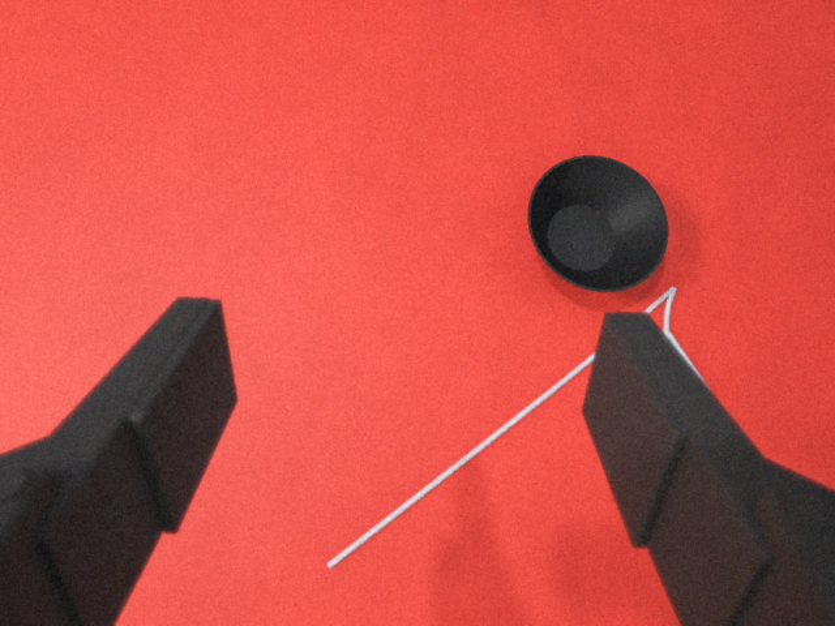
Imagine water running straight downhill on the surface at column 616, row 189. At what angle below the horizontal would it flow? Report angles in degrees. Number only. 53
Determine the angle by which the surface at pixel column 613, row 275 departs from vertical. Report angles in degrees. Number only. 37
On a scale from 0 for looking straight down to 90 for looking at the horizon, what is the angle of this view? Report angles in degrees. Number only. 14
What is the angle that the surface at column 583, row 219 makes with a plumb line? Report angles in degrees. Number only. 90
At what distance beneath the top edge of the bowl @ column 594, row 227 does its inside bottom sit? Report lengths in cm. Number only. 2.5
